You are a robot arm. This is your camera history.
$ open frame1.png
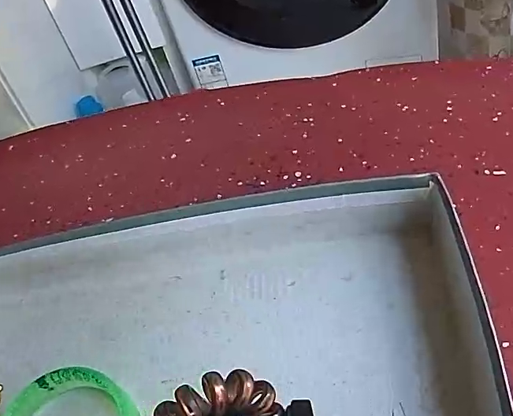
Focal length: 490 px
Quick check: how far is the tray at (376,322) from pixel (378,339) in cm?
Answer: 0.9 cm
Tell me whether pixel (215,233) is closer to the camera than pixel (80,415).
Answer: no
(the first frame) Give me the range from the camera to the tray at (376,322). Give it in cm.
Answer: 19.6 cm
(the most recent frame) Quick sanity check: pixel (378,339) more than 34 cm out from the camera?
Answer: no
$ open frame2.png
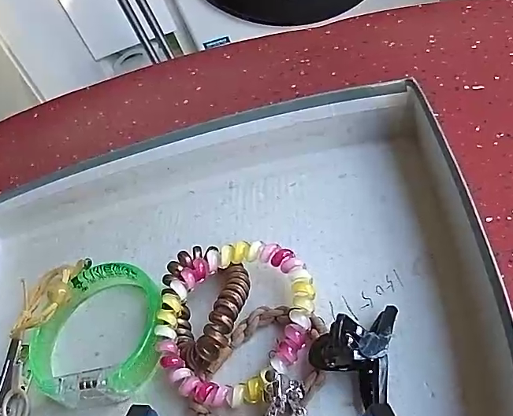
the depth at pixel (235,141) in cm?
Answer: 26.1 cm
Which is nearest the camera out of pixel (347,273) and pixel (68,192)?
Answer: pixel (347,273)
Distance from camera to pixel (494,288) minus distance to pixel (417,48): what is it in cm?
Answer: -16.8 cm
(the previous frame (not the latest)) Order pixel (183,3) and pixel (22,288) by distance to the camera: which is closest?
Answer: pixel (22,288)
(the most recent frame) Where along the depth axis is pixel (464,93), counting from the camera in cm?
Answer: 26.8 cm
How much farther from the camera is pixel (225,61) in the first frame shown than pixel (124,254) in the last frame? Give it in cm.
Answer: 87.2 cm
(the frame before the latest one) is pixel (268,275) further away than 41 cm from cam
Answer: no
